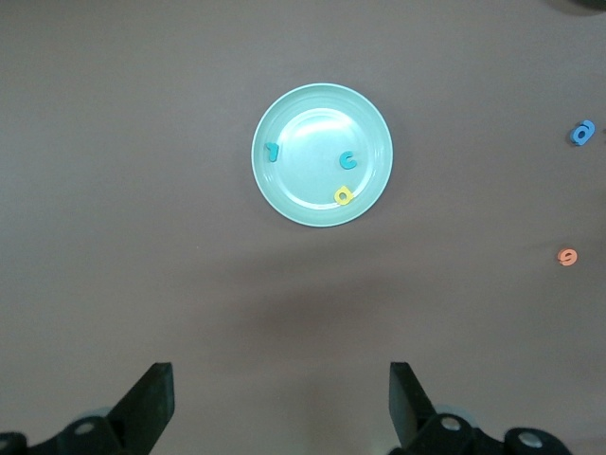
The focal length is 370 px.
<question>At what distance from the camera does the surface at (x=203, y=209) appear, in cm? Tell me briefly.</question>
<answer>Seen from the camera, the surface at (x=203, y=209) lies at a depth of 55.0 centimeters.</answer>
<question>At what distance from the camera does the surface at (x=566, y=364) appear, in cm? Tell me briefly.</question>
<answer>Seen from the camera, the surface at (x=566, y=364) lies at a depth of 59.5 centimeters.</answer>
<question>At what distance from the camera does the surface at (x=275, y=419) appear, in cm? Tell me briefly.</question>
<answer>Seen from the camera, the surface at (x=275, y=419) lies at a depth of 60.9 centimeters.</answer>
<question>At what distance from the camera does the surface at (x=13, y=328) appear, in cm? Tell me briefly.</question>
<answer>Seen from the camera, the surface at (x=13, y=328) lies at a depth of 58.0 centimeters.</answer>
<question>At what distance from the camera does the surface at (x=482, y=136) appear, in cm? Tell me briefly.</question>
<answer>Seen from the camera, the surface at (x=482, y=136) lies at a depth of 53.4 centimeters.</answer>
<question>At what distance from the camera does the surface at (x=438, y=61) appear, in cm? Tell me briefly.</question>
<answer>Seen from the camera, the surface at (x=438, y=61) lies at a depth of 51.6 centimeters.</answer>
